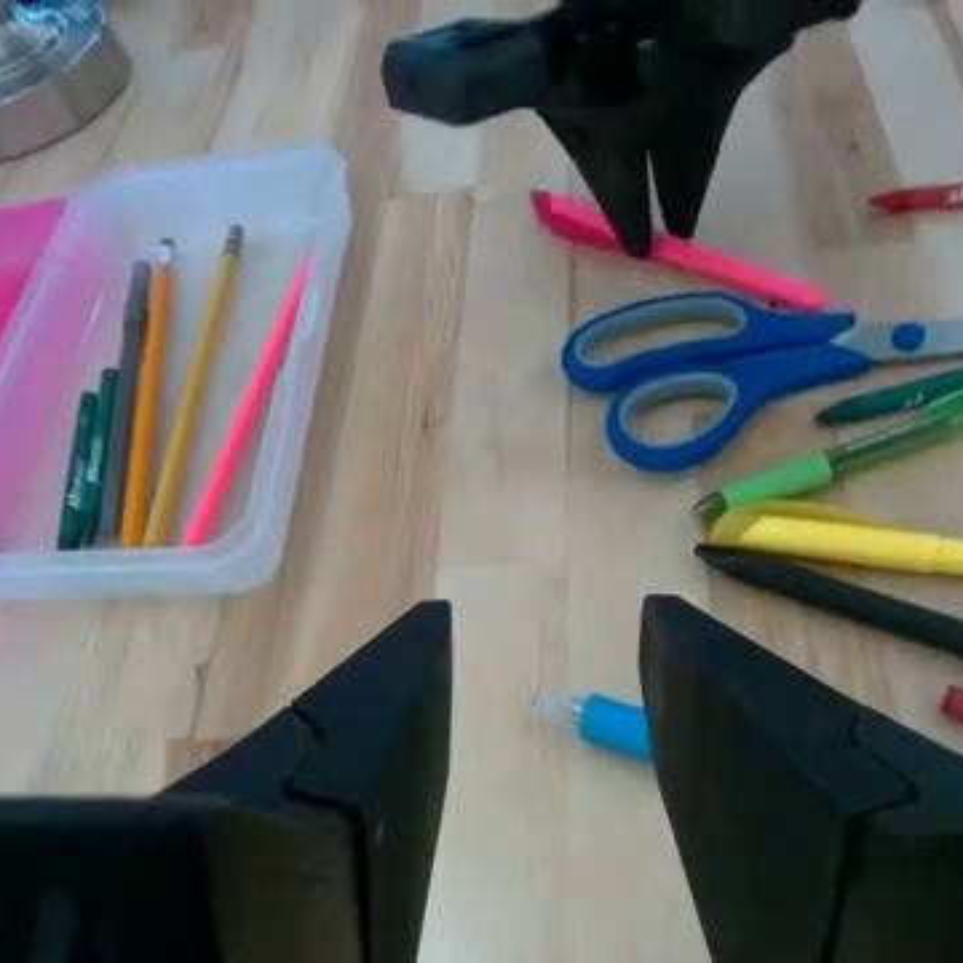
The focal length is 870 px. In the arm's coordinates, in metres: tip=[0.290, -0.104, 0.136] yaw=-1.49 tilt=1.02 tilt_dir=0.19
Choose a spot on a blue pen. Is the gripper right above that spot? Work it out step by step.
Blue pen: at (611, 723)
Going straight down, the gripper lands at: (613, 905)
Gap right in the picture ≈ 0.004 m
Gap up in the picture ≈ 0.045 m
Picture right, in the arm's axes = (cos(yaw), sin(yaw)) = (cos(-1.49), sin(-1.49)) = (0.081, -0.997)
Picture up, in the arm's axes = (-sin(yaw), cos(yaw)) = (0.997, 0.081)
Move = gap right × picture right + gap up × picture up = 0.004 × (0.081, -0.997) + 0.045 × (0.997, 0.081) = (0.045, 0.000) m
Target = tip + move = (0.290, -0.104) + (0.045, 0.000) = (0.335, -0.104) m
Distance to move = √(0.045² + 0.000²) = 0.045 m
Lined up (within 0.02 m)? 0.045 ≥ 0.02, so no
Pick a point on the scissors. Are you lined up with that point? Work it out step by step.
Scissors: at (782, 351)
Going straight down, the gripper lands at: (613, 905)
Gap right in the picture ≈ 0.076 m
Gap up in the picture ≈ 0.171 m
Picture right, in the arm's axes = (cos(yaw), sin(yaw)) = (cos(-1.49), sin(-1.49)) = (0.081, -0.997)
Picture up, in the arm's axes = (-sin(yaw), cos(yaw)) = (0.997, 0.081)
Move = gap right × picture right + gap up × picture up = 0.076 × (0.081, -0.997) + 0.171 × (0.997, 0.081) = (0.177, -0.062) m
Target = tip + move = (0.290, -0.104) + (0.177, -0.062) = (0.467, -0.166) m
Distance to move = √(0.177² + (-0.062)²) = 0.188 m
Lined up (within 0.02 m)? 0.188 ≥ 0.02, so no
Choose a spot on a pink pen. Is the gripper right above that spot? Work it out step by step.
Pink pen: at (568, 215)
Going straight down, the gripper lands at: (613, 905)
Gap right in the picture ≈ 0.007 m, ignoring height (the point only appears left of the landing spot because of the viewpoint)
Gap up in the picture ≈ 0.263 m
Picture right, in the arm's axes = (cos(yaw), sin(yaw)) = (cos(-1.49), sin(-1.49)) = (0.081, -0.997)
Picture up, in the arm's axes = (-sin(yaw), cos(yaw)) = (0.997, 0.081)
Move = gap right × picture right + gap up × picture up = 0.007 × (0.081, -0.997) + 0.263 × (0.997, 0.081) = (0.263, 0.014) m
Target = tip + move = (0.290, -0.104) + (0.263, 0.014) = (0.553, -0.090) m
Distance to move = √(0.263² + 0.014²) = 0.263 m
Lined up (within 0.02 m)? 0.263 ≥ 0.02, so no
